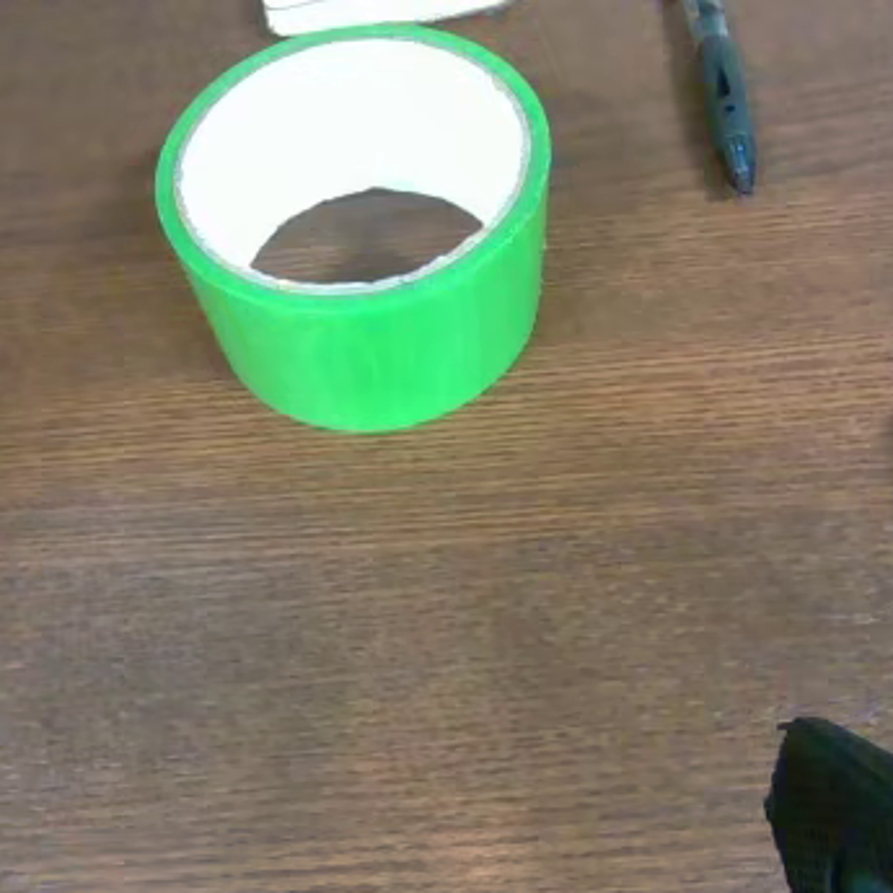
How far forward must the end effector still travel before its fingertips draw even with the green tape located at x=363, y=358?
10.5 cm forward.
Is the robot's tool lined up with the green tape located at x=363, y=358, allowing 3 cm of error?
yep
